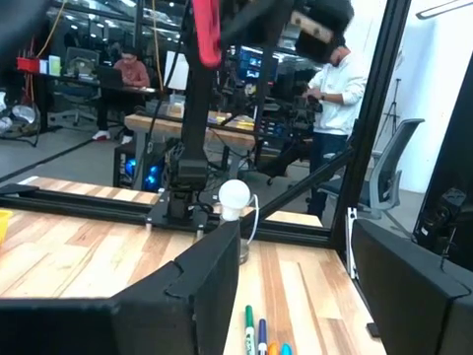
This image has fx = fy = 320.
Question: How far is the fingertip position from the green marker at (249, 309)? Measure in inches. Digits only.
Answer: 16.0

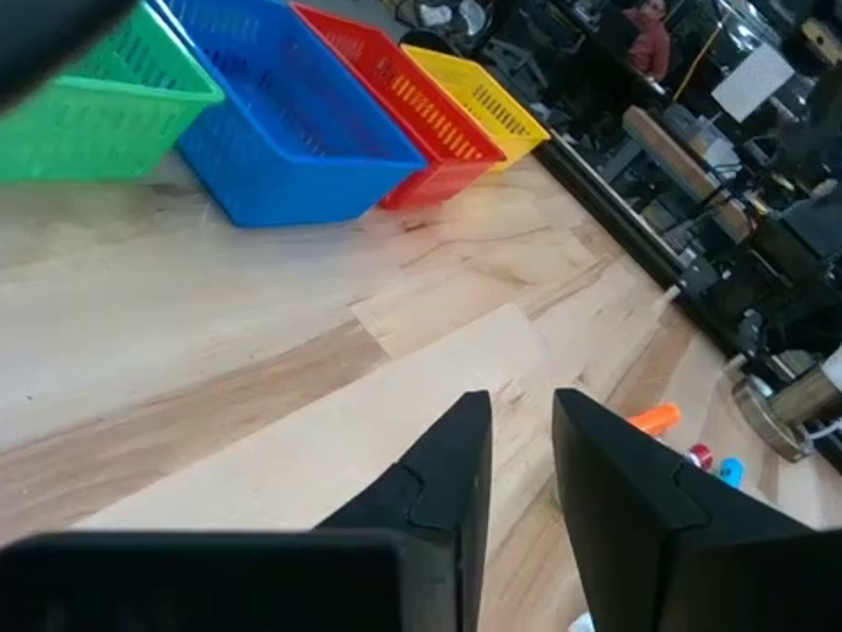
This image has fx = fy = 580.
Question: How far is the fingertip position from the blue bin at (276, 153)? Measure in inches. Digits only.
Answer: 7.5

